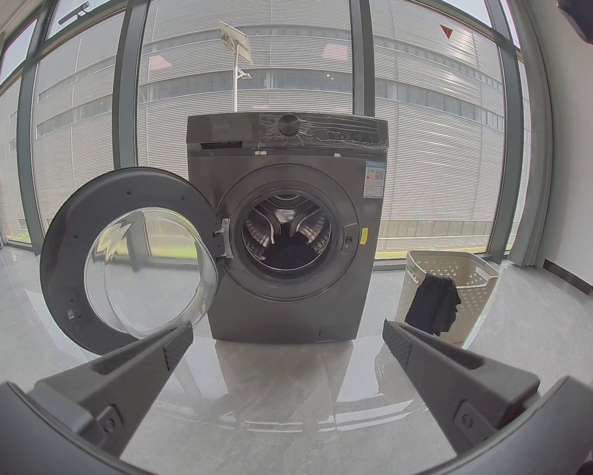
1. which is deeper the spot at pixel column 147, row 161 or the spot at pixel column 230, row 401
The spot at pixel column 147, row 161
2. What's the distance to the spot at pixel column 132, row 299 from the camera position? A rough figure will do.
35 cm
3. Going by depth from the camera, is the spot at pixel column 306, row 80 the nearer one relative to the spot at pixel column 407, row 174?
Yes
4. What depth would a depth sensor at the camera report for the spot at pixel column 451, row 98? A rough figure will do.
103 cm
5. Is the spot at pixel column 358, row 164 less than 70 cm from the camera?
Yes
